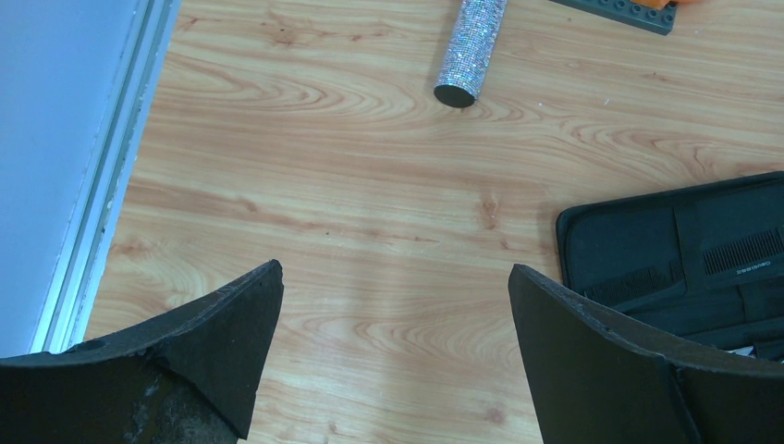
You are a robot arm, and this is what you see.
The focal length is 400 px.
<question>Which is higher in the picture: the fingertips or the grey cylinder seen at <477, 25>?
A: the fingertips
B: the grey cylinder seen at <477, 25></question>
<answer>B</answer>
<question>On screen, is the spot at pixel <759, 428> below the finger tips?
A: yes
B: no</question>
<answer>A</answer>
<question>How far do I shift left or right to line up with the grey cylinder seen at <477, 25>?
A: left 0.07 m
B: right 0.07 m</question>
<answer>B</answer>
